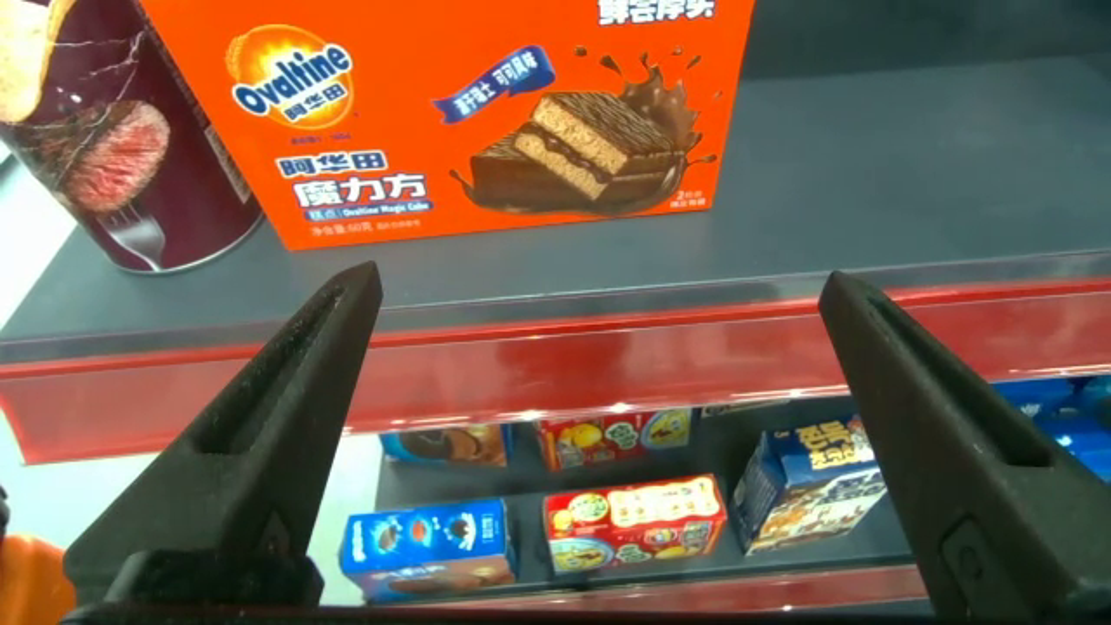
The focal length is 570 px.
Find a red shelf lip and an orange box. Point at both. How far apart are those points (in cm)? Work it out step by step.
Red shelf lip: at (573, 355), depth ≈ 20.2 cm
Orange box: at (469, 113), depth ≈ 18.2 cm
Gap across the image ≈ 8.6 cm
Depth gap = 20.2 - 18.2 = 2.0 cm
Distance = sqrt(gap across the image^2 + depth gap^2) = sqrt(8.6^2 + 2.0^2) = 8.8 cm
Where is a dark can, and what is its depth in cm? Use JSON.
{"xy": [120, 157], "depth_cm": 18.6}
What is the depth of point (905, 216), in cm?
21.7
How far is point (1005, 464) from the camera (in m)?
0.078
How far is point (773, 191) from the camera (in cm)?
23.0
